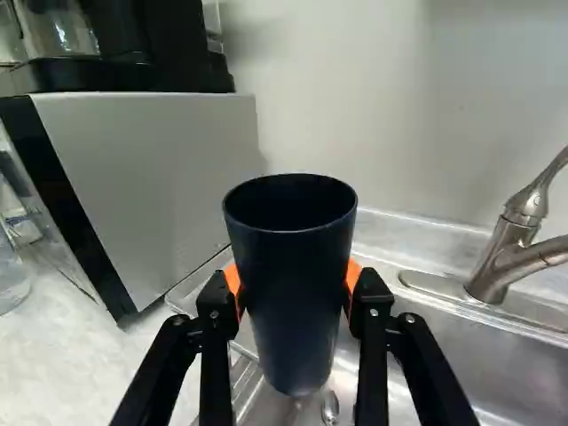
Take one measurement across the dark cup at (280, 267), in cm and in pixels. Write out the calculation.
Physical size ≈ 14.1 cm
Endpoints: (265, 376), (294, 173)
Apparent size = √((294 - 265)² + (376 - 173)²) = 205 px
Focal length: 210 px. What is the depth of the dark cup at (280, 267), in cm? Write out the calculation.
Depth = focal length · physical size / apparent size = 210 · 14.1 / 205 = 14.4 cm
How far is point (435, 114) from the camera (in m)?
0.373
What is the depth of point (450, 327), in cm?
35.7
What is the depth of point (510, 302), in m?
0.351
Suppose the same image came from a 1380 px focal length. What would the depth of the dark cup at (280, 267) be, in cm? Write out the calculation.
Depth = focal length · physical size / apparent size = 1380 · 14.1 / 205 = 94.9 cm
